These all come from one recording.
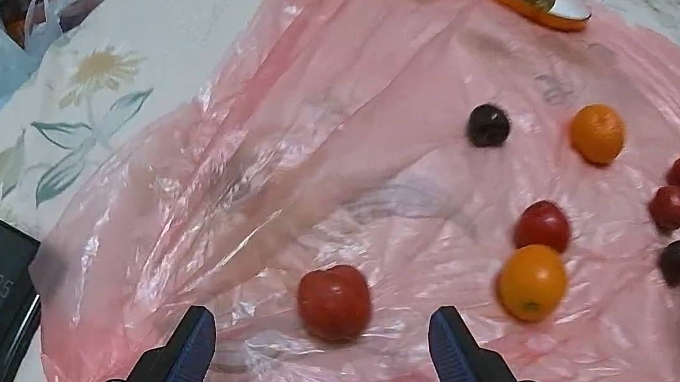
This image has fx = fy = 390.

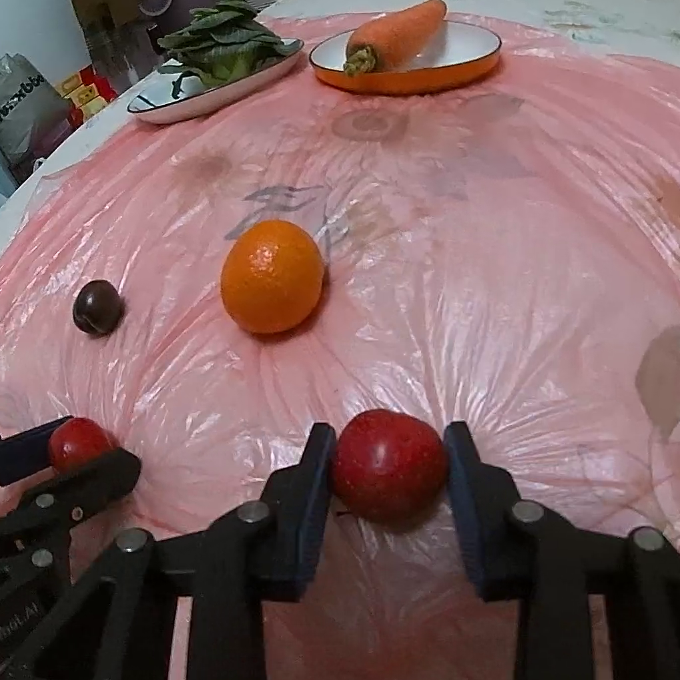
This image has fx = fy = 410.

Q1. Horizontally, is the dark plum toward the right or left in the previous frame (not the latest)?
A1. right

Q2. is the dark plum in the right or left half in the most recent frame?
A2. left

